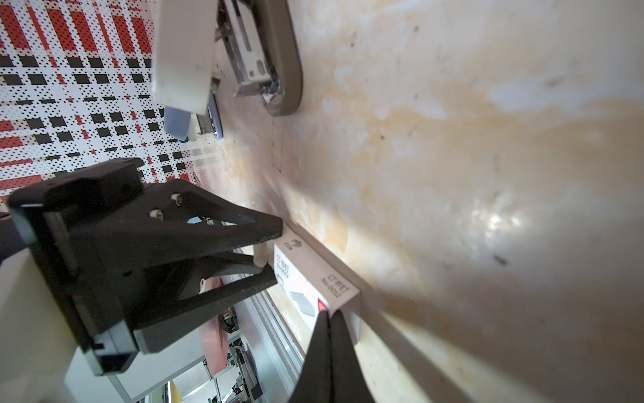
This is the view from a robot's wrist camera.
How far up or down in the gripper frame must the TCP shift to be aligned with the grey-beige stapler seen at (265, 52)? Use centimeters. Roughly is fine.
The gripper's vertical error to the grey-beige stapler seen at (265, 52), expressed in its own frame, is 9 cm up.
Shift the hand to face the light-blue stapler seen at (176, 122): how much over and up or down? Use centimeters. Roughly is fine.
The sideways and vertical offset from the gripper's axis to the light-blue stapler seen at (176, 122) is 13 cm left and 5 cm up.
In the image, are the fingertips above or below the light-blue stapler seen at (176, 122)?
In the image, the fingertips are below the light-blue stapler seen at (176, 122).
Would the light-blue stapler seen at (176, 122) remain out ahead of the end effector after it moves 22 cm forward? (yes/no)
no
